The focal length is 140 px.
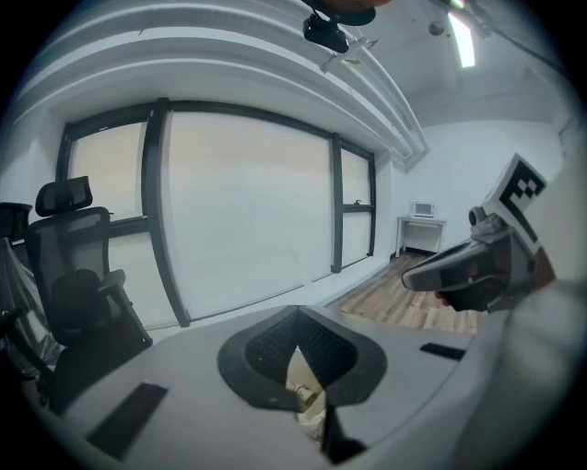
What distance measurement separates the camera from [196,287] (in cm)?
94.3

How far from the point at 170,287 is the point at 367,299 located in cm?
172.8

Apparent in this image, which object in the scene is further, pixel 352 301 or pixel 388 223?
pixel 388 223

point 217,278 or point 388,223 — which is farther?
point 388,223

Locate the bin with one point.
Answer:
[301, 381]

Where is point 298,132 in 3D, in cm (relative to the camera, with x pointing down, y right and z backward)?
(-106.8, 4.6, -125.3)

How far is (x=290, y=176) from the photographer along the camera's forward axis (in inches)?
50.27

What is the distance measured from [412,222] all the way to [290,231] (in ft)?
7.182

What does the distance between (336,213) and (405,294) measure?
123.1 cm

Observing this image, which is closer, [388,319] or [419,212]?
[388,319]

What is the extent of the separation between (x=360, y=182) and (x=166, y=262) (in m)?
2.389

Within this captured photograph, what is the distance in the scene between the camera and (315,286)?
4.797 ft

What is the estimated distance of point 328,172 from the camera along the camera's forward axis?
1528 mm

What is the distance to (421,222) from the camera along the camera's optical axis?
5.991ft

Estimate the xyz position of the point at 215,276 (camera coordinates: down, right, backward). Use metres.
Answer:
(0.331, -0.632, -1.016)

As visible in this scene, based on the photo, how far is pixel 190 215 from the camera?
88.1cm

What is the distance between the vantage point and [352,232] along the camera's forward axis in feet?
6.194

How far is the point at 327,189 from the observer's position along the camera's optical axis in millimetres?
1547
